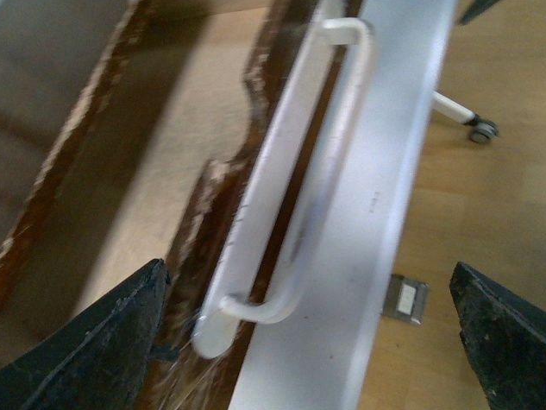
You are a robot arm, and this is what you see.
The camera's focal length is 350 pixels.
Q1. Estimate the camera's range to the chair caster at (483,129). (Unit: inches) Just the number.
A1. 37.1

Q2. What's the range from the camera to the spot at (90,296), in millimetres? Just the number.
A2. 243

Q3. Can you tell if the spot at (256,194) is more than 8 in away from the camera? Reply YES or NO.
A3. NO

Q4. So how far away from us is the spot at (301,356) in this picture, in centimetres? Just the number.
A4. 29.9

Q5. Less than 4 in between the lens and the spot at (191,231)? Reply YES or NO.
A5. NO

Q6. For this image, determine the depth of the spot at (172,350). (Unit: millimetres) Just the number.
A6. 136

